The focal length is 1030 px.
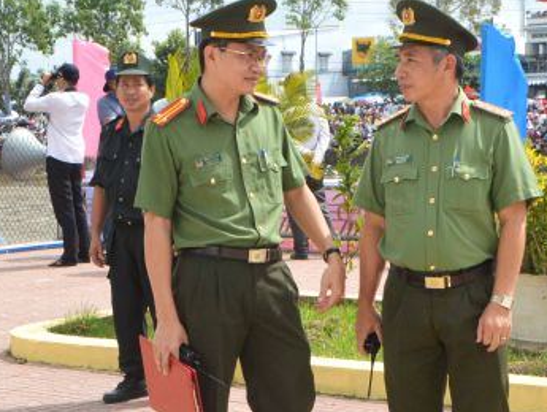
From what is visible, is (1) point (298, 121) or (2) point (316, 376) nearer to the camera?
(2) point (316, 376)

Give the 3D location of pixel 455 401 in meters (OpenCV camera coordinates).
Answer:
(0.63, 0.68, 3.54)

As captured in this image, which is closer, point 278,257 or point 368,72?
point 278,257

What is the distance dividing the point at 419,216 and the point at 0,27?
207 feet

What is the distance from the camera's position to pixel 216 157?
3599 millimetres

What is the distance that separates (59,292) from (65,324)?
2703 millimetres

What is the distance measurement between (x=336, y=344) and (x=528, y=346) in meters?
1.30

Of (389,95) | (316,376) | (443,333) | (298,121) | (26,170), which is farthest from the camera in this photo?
(389,95)

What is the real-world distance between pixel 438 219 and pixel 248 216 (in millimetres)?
662

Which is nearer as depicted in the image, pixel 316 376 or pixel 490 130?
pixel 490 130

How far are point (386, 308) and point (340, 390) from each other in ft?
8.85

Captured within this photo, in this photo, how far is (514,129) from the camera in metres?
3.57

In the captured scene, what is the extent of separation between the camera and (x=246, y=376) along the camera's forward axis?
3.72 meters

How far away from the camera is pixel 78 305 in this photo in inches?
383

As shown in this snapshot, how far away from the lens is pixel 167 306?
11.6ft

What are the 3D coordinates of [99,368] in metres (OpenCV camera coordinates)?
(-1.21, 1.13, 7.17)

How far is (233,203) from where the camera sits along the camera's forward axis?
360cm

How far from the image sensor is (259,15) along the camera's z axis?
11.9ft

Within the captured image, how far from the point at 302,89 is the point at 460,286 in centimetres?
721

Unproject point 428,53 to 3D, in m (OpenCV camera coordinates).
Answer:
(0.53, -0.52, 3.53)

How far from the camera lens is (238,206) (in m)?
3.60

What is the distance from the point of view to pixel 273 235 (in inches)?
145

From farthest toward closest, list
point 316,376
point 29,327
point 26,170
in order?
point 26,170 > point 29,327 > point 316,376
